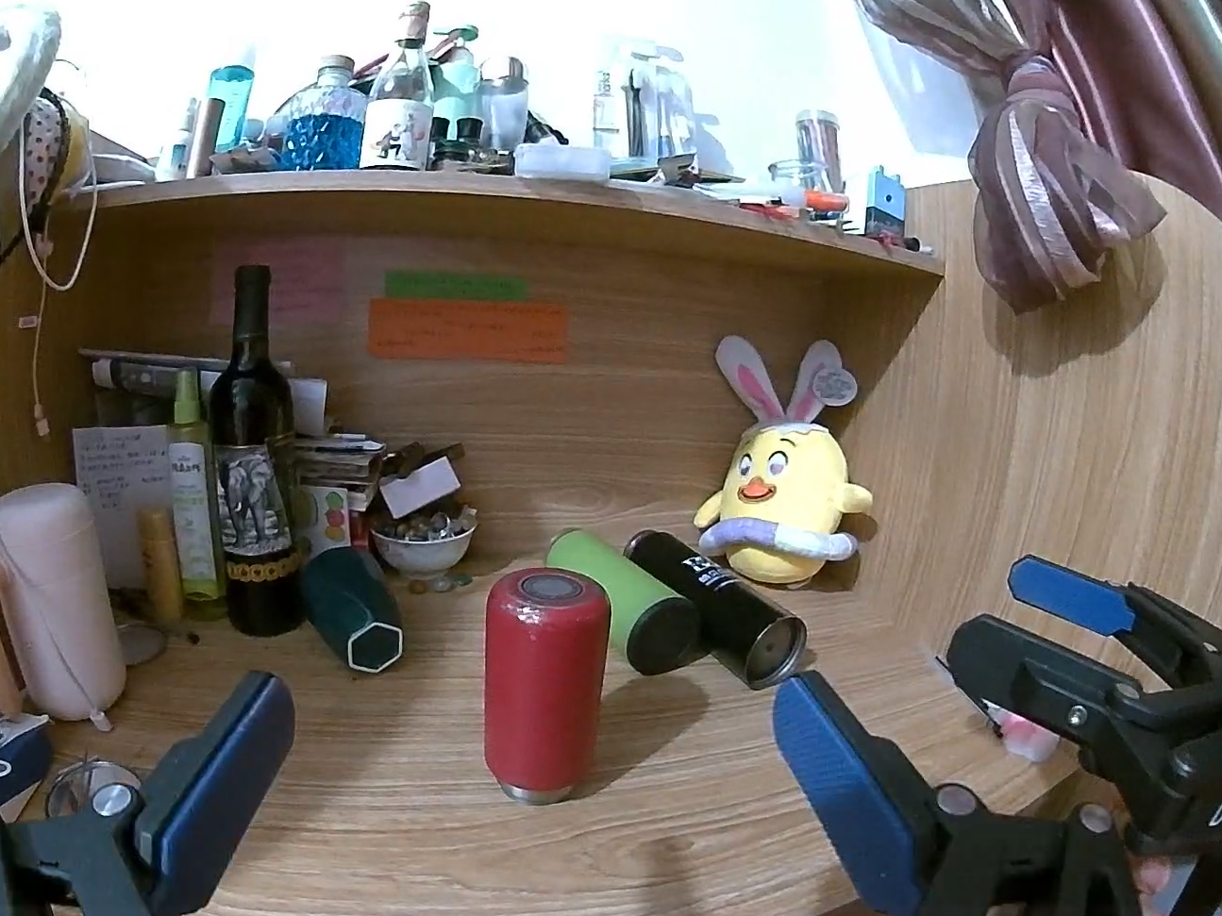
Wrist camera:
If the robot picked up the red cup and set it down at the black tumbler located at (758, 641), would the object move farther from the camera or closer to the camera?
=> Farther.
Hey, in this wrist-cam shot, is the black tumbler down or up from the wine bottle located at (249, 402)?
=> Down.
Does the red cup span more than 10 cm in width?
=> No.
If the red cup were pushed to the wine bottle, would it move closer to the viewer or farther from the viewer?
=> Farther.
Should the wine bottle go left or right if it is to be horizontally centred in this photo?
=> Right.
